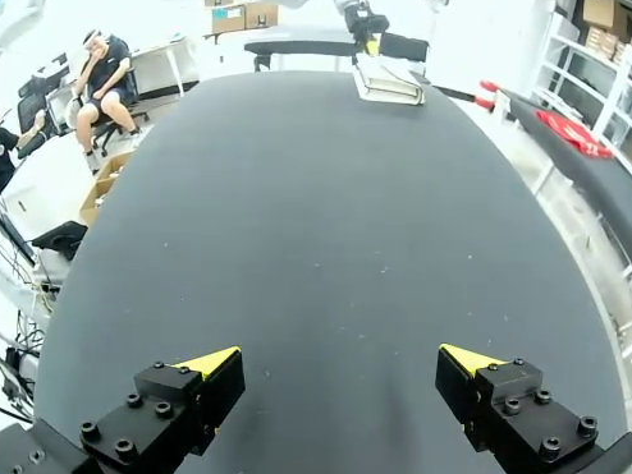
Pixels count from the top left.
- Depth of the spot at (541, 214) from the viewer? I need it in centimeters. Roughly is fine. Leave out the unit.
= 32
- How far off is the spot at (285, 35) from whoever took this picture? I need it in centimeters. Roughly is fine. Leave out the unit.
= 128
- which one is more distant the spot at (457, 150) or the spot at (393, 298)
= spot at (457, 150)
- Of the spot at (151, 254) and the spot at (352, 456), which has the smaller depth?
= spot at (352, 456)
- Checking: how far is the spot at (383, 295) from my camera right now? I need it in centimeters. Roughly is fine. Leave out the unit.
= 23
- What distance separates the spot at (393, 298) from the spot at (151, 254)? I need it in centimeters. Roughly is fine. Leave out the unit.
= 25
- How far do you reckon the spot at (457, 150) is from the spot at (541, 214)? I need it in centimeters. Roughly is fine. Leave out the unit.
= 19
